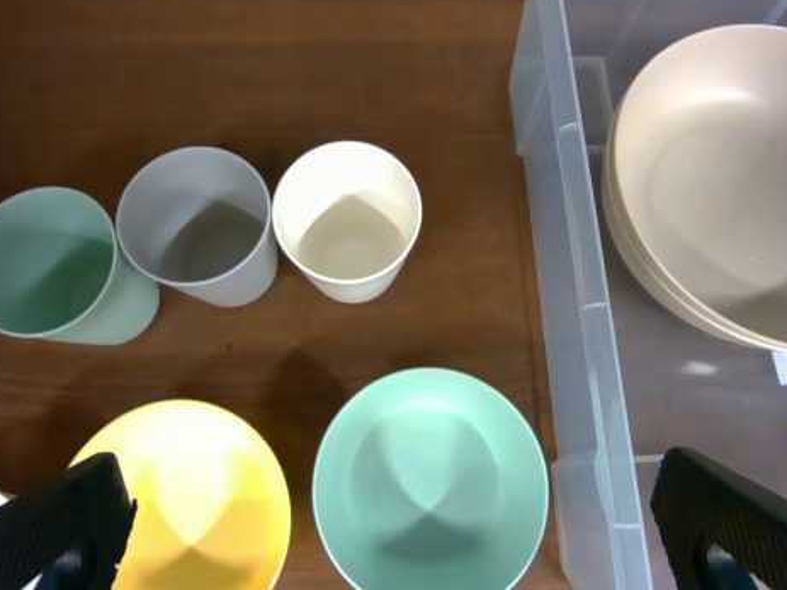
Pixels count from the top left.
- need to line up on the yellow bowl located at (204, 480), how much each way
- Just 0.112 metres left and 0.170 metres down.
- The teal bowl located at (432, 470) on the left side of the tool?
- No.
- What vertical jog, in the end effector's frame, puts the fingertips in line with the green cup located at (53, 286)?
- It's 0.071 metres down.
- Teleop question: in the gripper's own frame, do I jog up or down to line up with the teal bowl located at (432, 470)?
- Shift down.
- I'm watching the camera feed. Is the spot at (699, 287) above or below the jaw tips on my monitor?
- In the image, the spot at (699, 287) is above the jaw tips.
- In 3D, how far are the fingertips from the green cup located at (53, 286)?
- The gap is 0.308 metres.
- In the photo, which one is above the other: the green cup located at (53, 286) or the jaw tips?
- The green cup located at (53, 286) appears above the jaw tips in the photo.
